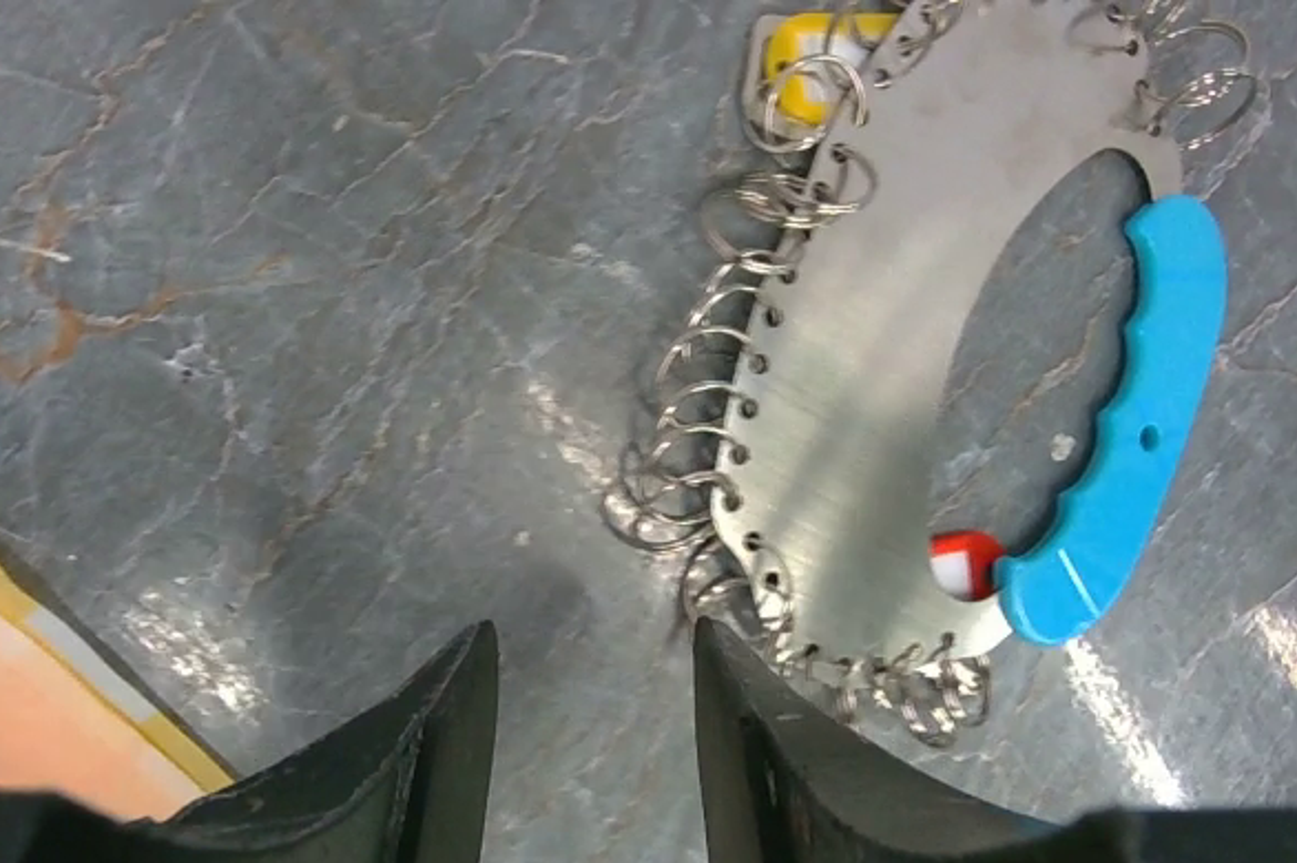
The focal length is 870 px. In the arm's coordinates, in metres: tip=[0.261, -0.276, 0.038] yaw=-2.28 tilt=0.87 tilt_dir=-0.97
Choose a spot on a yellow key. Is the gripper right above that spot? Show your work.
Yellow key: pixel (800, 38)
Where the gripper would land: (554, 619)
Error right in the picture: about 0.051 m
Error up in the picture: about 0.120 m
Picture right, in the arm's axes = (cos(yaw), sin(yaw)) = (cos(-2.28), sin(-2.28)) = (-0.651, -0.759)
Picture up, in the arm's axes = (-sin(yaw), cos(yaw)) = (0.759, -0.651)
Move = error right * picture right + error up * picture up = 0.051 * (-0.651, -0.759) + 0.120 * (0.759, -0.651) = (0.058, -0.117) m
Target = tip + move = (0.261, -0.276) + (0.058, -0.117) = (0.319, -0.393) m
Distance to move = sqrt(0.058^2 + (-0.117)^2) = 0.131 m
Lined up (within 0.02 m)? 0.131 >= 0.02, so no
